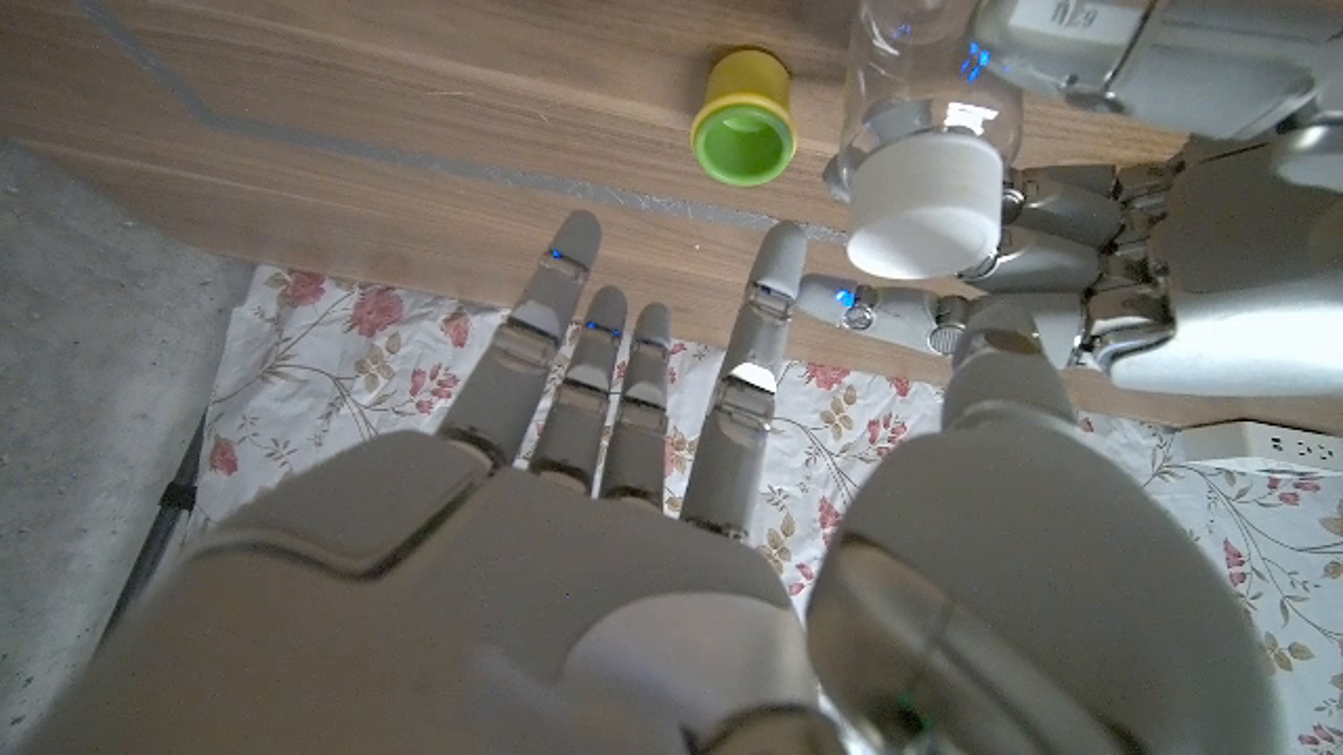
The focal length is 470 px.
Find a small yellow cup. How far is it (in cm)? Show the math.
Position in the image: (743, 143)
Edge pixels: (695, 118), (792, 118)
Apparent span = 792 - 695 = 97 px
Actual span ≈ 4.6 cm
Depth = focal length · actual span / apparent span = 470 · 4.6 / 97 = 22.3 cm
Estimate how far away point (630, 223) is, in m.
0.38
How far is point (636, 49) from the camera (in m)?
0.24
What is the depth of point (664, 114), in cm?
27.1
